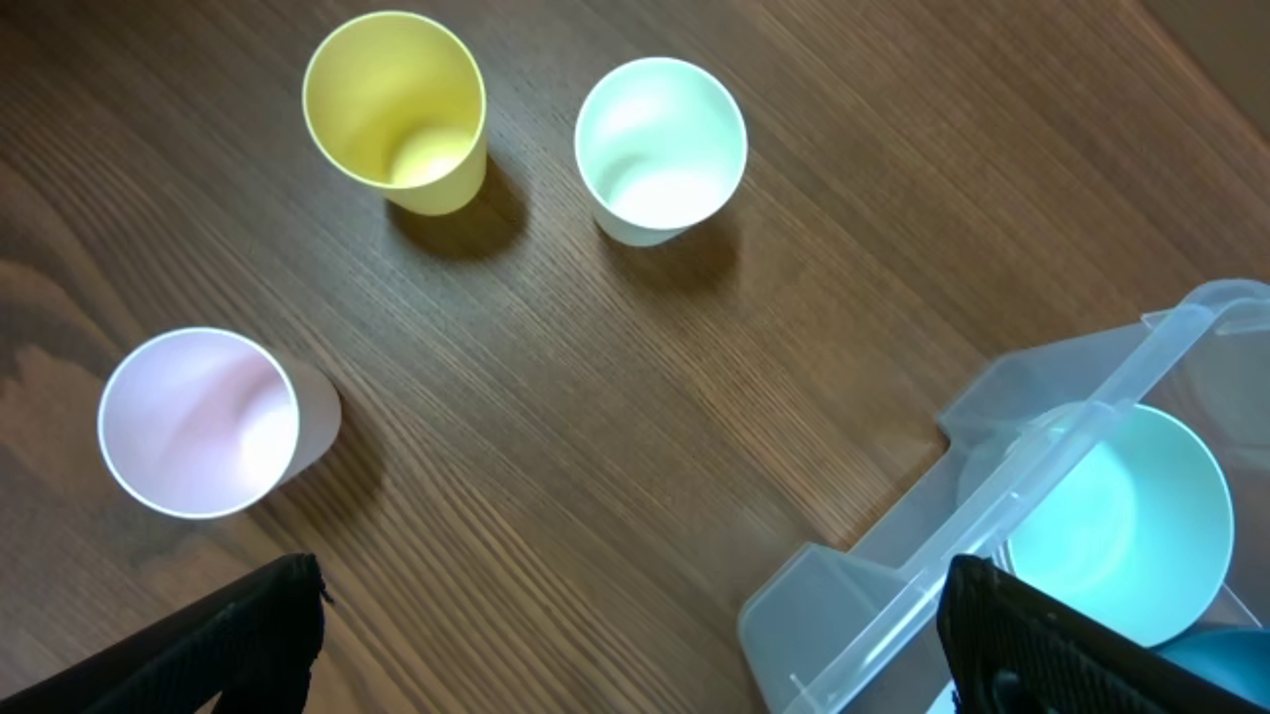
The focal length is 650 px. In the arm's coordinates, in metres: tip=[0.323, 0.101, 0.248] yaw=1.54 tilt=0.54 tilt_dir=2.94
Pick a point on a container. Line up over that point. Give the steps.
Container: at (840, 643)
Spot straight below the gripper: (584, 454)
Offset right in the picture: about 0.097 m
Offset up in the picture: about -0.064 m
Picture right, in the arm's axes = (cos(yaw), sin(yaw)) = (cos(1.54), sin(1.54)) = (0.031, 1.000)
Picture up, in the arm's axes = (-sin(yaw), cos(yaw)) = (-1.000, 0.031)
Move = offset right * picture right + offset up * picture up = 0.097 * (0.031, 1.000) + (-0.064) * (-1.000, 0.031) = (0.067, 0.095) m
Goal = tip + move = (0.323, 0.101) + (0.067, 0.095) = (0.390, 0.196) m
Distance to move = sqrt(0.067^2 + 0.095^2) = 0.116 m
Lined up already (within 0.02 m)? 0.116 >= 0.02, so no
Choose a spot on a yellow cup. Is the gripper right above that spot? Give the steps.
Yellow cup: at (393, 88)
Spot straight below the gripper: (584, 454)
Offset right in the picture: about -0.099 m
Offset up in the picture: about 0.184 m
Picture right, in the arm's axes = (cos(yaw), sin(yaw)) = (cos(1.54), sin(1.54)) = (0.031, 1.000)
Picture up, in the arm's axes = (-sin(yaw), cos(yaw)) = (-1.000, 0.031)
Move = offset right * picture right + offset up * picture up = -0.099 * (0.031, 1.000) + 0.184 * (-1.000, 0.031) = (-0.187, -0.093) m
Goal = tip + move = (0.323, 0.101) + (-0.187, -0.093) = (0.136, 0.008) m
Distance to move = sqrt((-0.187)^2 + (-0.093)^2) = 0.209 m
Lined up (within 0.02 m)? 0.209 >= 0.02, so no
